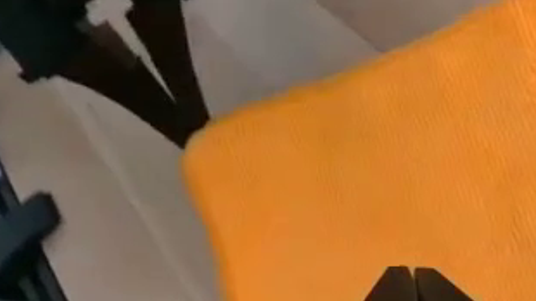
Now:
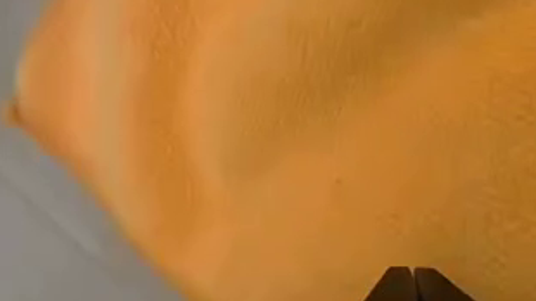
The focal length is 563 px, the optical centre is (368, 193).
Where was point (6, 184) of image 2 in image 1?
[183, 295]
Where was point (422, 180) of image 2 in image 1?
out of view
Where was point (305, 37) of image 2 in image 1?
hidden
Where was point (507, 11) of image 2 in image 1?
out of view
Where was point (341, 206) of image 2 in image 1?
out of view
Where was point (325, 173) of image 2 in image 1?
out of view
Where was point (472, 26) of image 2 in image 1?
out of view
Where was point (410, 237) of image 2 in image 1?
out of view
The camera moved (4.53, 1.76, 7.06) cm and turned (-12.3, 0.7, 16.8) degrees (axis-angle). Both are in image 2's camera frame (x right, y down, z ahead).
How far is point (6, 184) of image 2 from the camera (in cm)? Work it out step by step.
Same point in image 1: (183, 295)
Lens distortion: small
With the camera's turn undone = (183, 295) rotated by (12.3, -0.7, -16.8) degrees = (199, 224)
Parallax in x = 199 − 6 = 193 px
Pixels from centre = 199 − 368 = -169 px
Depth = (focal length × move right − pixels from centre × move ahead) / parallax = (563 × 4.53 − (-169) × 7.06) / 193 = (2550.39 − (-1193.14)) / 193 = 3743.53 / 193 = 19.4 cm
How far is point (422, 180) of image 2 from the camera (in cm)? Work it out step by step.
Same point in image 1: out of view, so can't triangulate
Estimated depth ≈ 12.2 cm
